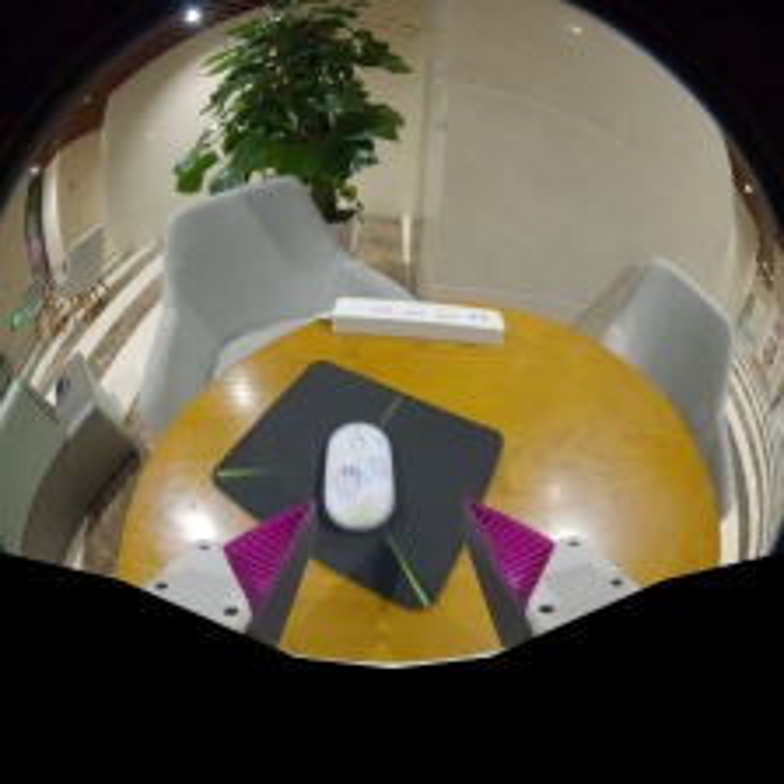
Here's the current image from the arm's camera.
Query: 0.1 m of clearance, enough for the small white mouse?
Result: Yep
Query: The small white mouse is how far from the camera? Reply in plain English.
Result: Along the camera's viewing axis, the small white mouse is 0.255 m out.
